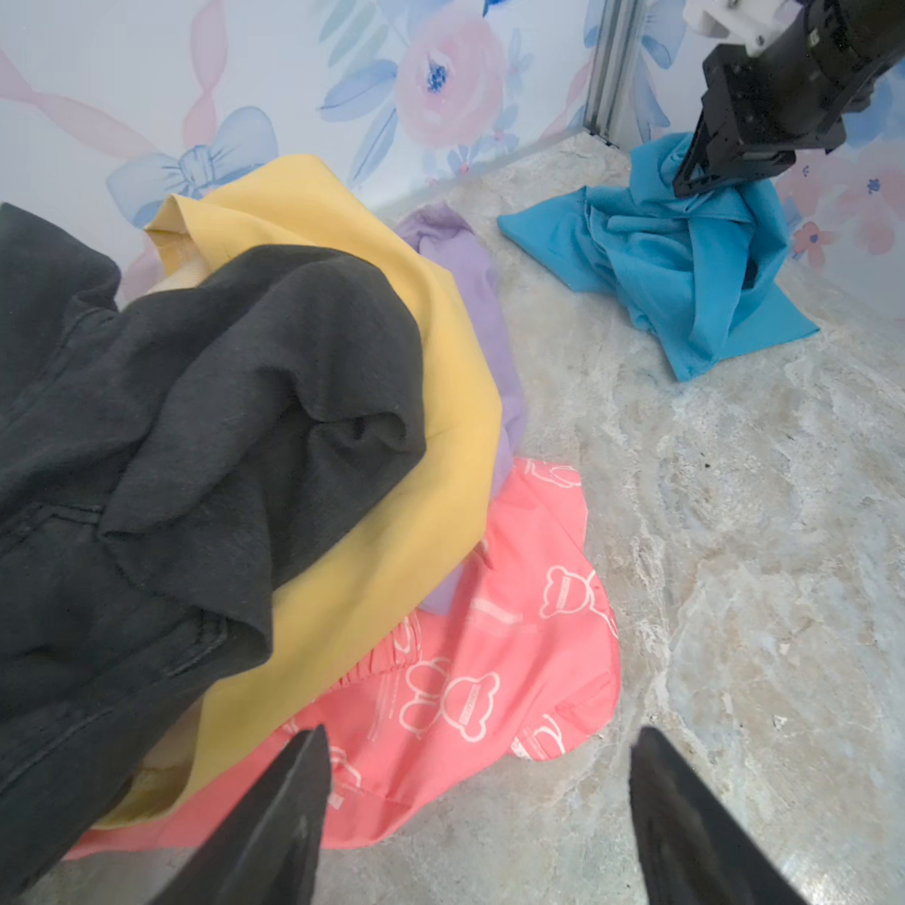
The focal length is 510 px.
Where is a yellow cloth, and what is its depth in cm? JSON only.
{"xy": [448, 453], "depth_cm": 26.3}
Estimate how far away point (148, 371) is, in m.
0.214
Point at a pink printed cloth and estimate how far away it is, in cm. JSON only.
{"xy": [471, 666], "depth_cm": 27.1}
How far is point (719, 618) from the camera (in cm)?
32.9
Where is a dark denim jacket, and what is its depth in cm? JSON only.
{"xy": [0, 431], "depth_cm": 19.5}
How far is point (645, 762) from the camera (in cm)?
8.4
